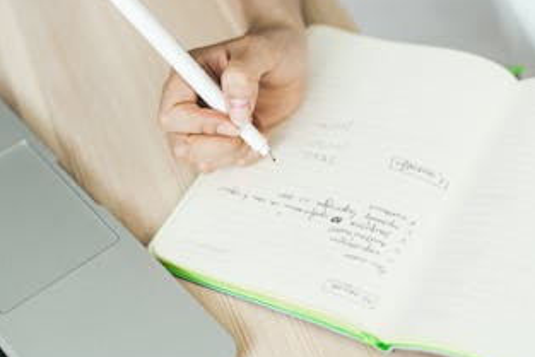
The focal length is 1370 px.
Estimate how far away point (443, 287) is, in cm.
70.1
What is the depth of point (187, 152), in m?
0.785
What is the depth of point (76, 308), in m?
0.726
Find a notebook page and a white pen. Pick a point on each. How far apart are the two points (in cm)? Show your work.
Notebook page: at (344, 180), depth ≈ 76.2 cm
White pen: at (176, 57), depth ≈ 76.1 cm
Offset in the image plane ≈ 11.6 cm
Depth offset = 76.2 − 76.1 = 0.1 cm
Total distance = √(offset in the image plane² + depth offset²) = √(11.6² + 0.1²) = 11.6 cm
